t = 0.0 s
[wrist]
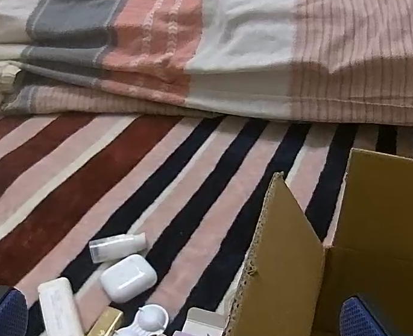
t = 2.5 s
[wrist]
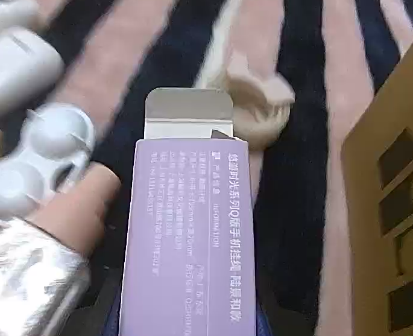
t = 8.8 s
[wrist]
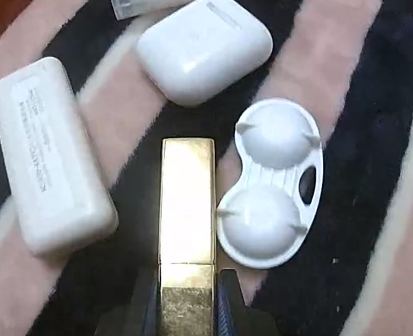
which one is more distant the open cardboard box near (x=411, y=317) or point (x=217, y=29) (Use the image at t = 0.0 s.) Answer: point (x=217, y=29)
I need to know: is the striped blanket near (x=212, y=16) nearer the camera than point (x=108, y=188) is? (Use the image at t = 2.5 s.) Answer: no
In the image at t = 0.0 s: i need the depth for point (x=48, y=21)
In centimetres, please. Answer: 64.8
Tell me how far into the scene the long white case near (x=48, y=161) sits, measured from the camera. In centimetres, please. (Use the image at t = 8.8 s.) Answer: 12.8
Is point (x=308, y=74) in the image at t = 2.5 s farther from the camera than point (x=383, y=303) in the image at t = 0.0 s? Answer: no
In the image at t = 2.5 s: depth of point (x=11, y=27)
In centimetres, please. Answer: 18.3
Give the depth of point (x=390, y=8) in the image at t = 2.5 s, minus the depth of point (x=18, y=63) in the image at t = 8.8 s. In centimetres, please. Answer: 14.9
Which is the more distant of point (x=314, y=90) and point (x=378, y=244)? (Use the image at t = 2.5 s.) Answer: point (x=314, y=90)
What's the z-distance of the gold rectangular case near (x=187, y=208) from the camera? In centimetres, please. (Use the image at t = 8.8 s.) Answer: 12.5
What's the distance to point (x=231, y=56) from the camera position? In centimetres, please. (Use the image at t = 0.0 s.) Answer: 54.9
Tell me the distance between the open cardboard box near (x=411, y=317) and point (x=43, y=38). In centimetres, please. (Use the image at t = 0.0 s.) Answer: 73.3
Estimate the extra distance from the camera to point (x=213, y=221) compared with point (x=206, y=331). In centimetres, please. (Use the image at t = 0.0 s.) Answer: 12.0
